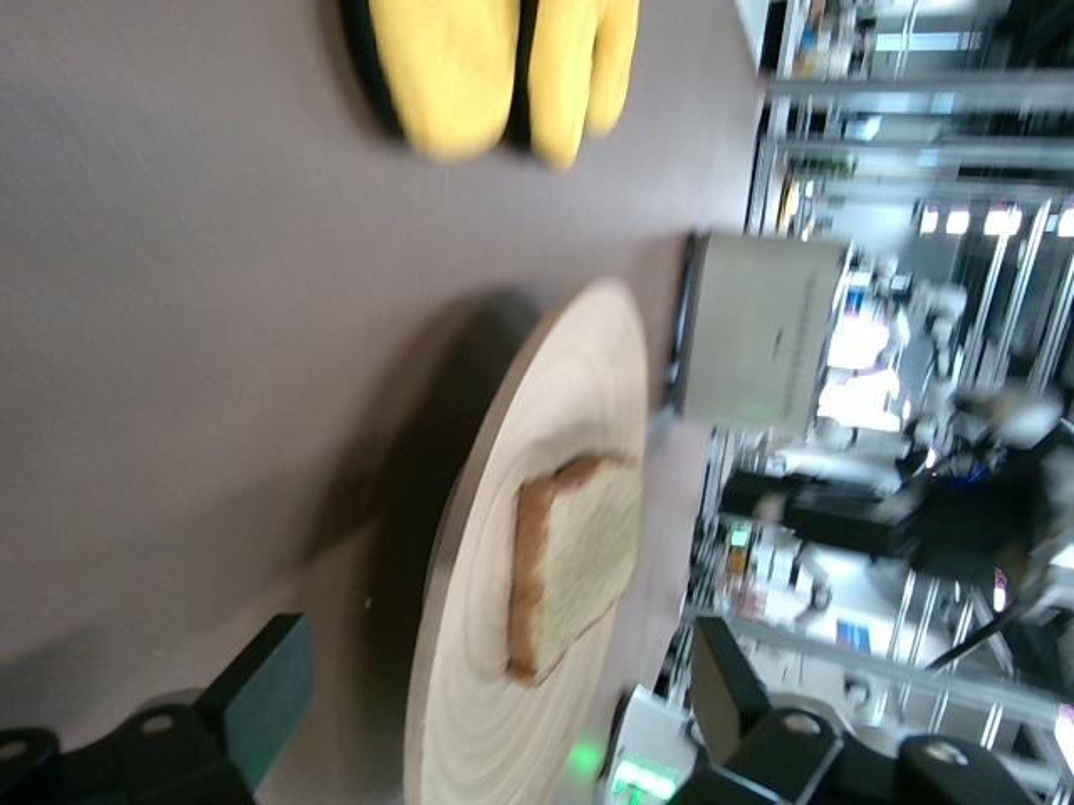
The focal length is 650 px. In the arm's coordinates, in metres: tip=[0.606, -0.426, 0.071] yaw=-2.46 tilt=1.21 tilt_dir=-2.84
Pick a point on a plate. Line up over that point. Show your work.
Plate: at (487, 671)
Spot straight below the gripper: (265, 583)
Gap right in the picture ~ 0.108 m
Gap up in the picture ~ -0.140 m
Picture right, in the arm's axes = (cos(yaw), sin(yaw)) = (cos(-2.46), sin(-2.46)) = (-0.777, -0.630)
Picture up, in the arm's axes = (-sin(yaw), cos(yaw)) = (0.630, -0.777)
Move = gap right * picture right + gap up * picture up = 0.108 * (-0.777, -0.630) + (-0.140) * (0.630, -0.777) = (-0.172, 0.041) m
Target = tip + move = (0.606, -0.426) + (-0.172, 0.041) = (0.434, -0.385) m
Length of the move = sqrt((-0.172)**2 + 0.041**2) = 0.177 m
Already lined up (within 0.02 m)? 0.177 >= 0.02, so no
